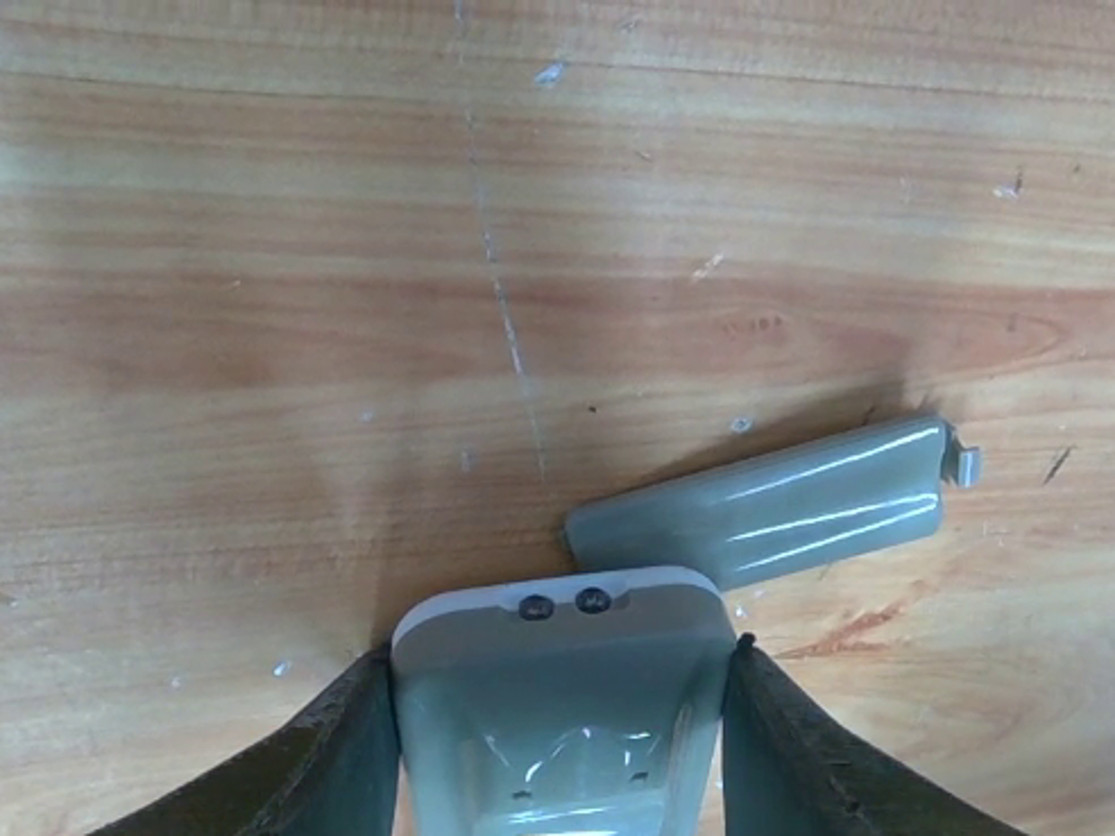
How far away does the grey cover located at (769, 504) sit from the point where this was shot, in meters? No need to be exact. About 0.14 meters.
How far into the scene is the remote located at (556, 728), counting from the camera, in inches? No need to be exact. About 5 inches.
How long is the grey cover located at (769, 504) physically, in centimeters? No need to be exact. About 6 centimeters.
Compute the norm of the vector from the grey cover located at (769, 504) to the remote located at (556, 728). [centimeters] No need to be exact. About 4 centimeters.
